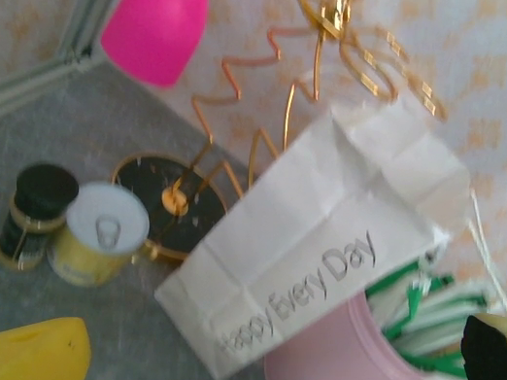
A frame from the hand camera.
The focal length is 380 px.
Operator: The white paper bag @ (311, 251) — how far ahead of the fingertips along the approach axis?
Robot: The white paper bag @ (311, 251): 169 millimetres.
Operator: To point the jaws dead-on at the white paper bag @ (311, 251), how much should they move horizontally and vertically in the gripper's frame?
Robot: It's 28 millimetres right and 91 millimetres down.
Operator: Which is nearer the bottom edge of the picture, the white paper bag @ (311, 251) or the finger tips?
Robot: The finger tips are nearer the bottom of the picture than the white paper bag @ (311, 251).
